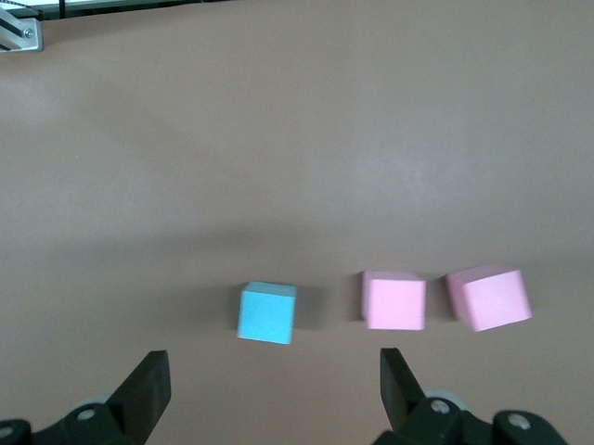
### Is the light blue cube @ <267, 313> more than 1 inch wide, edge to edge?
yes

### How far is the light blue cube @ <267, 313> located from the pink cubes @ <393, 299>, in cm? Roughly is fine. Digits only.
15

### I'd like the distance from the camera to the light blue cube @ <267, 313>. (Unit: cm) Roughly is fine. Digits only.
43

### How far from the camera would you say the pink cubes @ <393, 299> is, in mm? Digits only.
421

